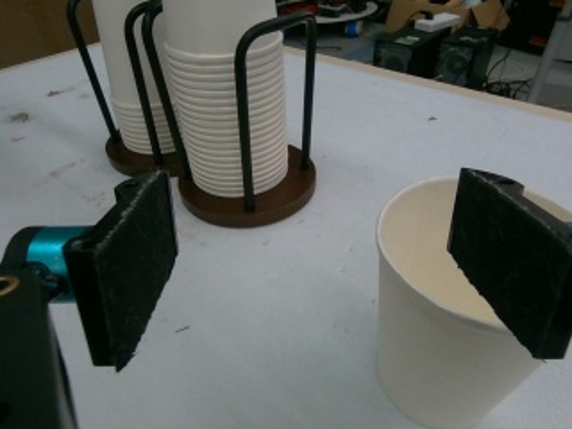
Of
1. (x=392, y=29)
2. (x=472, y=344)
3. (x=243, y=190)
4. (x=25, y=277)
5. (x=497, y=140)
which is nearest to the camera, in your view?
(x=25, y=277)

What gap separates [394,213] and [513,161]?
0.24m

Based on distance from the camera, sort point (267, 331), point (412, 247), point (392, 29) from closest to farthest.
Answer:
point (412, 247), point (267, 331), point (392, 29)

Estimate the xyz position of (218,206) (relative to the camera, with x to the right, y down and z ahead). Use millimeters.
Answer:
(-47, -6, 274)

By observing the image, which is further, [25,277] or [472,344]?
[472,344]

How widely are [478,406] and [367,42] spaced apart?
298.9 centimetres

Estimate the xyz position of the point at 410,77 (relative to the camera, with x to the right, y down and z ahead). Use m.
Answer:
(0.155, -0.171, 0.486)

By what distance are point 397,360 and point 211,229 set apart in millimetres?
161

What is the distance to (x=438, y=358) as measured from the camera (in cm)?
13.0

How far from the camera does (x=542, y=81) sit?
5.166 feet

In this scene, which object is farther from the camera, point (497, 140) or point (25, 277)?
point (497, 140)

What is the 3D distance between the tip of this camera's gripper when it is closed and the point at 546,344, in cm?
6.0

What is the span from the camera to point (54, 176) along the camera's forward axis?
33.0 centimetres

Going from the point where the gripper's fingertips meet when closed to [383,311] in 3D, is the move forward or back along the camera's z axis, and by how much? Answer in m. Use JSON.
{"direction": "forward", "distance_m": 0.035}

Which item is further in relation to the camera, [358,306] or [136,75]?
[136,75]

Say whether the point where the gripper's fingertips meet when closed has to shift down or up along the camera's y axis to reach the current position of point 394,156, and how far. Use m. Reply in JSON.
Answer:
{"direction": "up", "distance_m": 0.057}

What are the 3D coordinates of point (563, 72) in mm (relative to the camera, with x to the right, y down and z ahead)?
(1511, -773, 2111)

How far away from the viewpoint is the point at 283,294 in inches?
8.97

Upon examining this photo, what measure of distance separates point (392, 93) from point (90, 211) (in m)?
0.34

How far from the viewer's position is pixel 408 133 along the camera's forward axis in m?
0.37

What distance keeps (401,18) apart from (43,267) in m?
2.87

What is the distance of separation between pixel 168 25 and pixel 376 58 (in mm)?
1612

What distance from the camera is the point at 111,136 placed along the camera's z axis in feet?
1.14

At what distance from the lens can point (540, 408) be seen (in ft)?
0.57

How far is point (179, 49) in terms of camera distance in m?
0.22

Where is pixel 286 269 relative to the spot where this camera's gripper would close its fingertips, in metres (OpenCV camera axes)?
(-0.007, 0.028, 0.130)

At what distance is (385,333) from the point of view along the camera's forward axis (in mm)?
155
